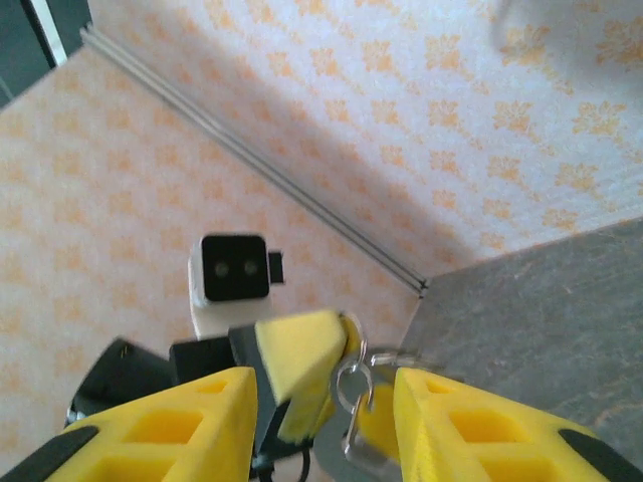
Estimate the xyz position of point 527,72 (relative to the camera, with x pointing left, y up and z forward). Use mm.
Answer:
(-238, 194, 457)

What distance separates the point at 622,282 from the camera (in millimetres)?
484

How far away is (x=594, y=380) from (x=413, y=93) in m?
0.43

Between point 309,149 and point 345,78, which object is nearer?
point 345,78

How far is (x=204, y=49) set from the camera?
718 millimetres

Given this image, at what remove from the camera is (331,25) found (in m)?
0.54

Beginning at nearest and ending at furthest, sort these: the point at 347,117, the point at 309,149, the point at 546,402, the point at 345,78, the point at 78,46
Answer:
the point at 546,402, the point at 345,78, the point at 347,117, the point at 309,149, the point at 78,46

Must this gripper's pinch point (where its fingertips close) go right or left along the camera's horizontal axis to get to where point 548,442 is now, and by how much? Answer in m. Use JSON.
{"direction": "right", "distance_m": 0.034}

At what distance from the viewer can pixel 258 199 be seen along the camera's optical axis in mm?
904

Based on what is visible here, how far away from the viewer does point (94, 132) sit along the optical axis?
807mm

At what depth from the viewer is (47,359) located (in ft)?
2.25

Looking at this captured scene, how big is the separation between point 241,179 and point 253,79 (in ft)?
0.81

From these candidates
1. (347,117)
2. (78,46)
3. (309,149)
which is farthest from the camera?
(78,46)

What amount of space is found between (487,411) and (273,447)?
5.17 inches

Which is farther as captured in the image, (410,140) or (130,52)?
(130,52)

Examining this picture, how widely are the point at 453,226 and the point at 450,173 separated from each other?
14.3cm

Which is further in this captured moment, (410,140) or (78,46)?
(78,46)

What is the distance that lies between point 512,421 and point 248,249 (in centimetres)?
19.2

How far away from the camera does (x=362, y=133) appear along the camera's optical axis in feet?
2.24

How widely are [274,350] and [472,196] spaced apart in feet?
1.92

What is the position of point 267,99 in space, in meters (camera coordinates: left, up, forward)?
(0.110, 0.262, 0.744)

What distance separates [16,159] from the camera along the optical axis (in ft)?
2.44

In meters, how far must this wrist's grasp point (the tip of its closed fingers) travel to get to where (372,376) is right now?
0.06

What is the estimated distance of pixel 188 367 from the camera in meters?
0.20

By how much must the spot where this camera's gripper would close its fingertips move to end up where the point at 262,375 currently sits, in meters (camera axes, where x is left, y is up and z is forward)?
(0.027, -0.022, 0.071)

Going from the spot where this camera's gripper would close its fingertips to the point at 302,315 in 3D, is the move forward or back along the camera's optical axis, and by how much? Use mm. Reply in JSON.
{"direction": "forward", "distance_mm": 72}

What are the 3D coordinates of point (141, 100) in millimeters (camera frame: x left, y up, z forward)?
(405, 301, 858)
